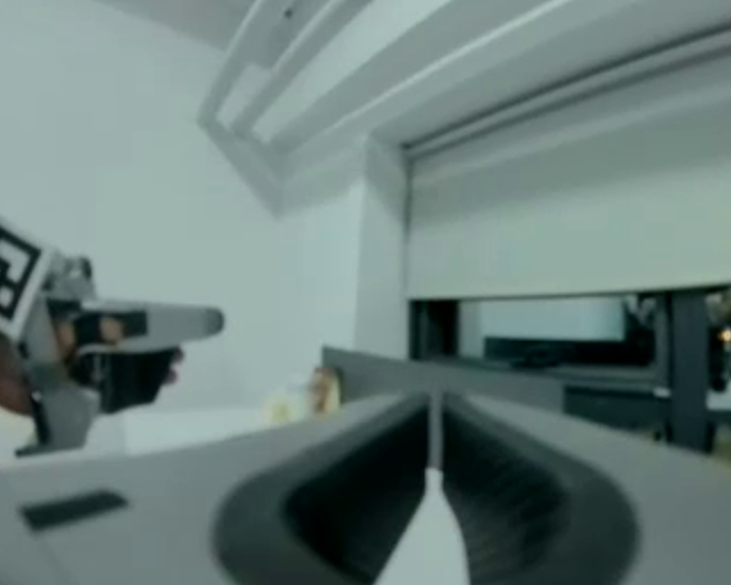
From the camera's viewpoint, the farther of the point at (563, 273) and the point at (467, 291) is the point at (467, 291).
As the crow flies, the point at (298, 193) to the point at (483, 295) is 111.9 cm.
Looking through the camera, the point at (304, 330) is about 148.3 cm away.
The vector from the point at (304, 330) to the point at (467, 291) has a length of 73.1 cm.
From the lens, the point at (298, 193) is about 171.1 cm away.
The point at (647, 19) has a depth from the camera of 46.0 cm.
